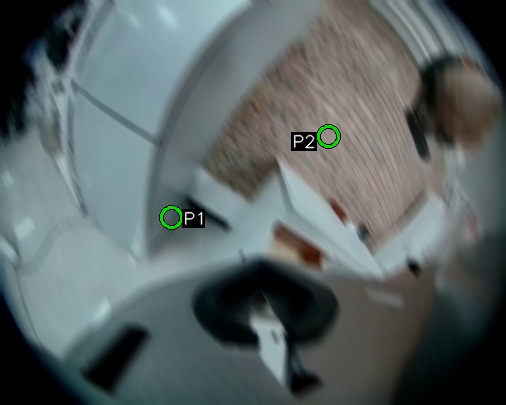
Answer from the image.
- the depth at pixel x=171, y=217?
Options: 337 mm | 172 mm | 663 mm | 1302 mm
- 663 mm
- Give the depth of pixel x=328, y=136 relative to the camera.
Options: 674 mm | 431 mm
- 674 mm
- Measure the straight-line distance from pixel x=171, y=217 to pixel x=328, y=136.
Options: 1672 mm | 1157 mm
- 1157 mm
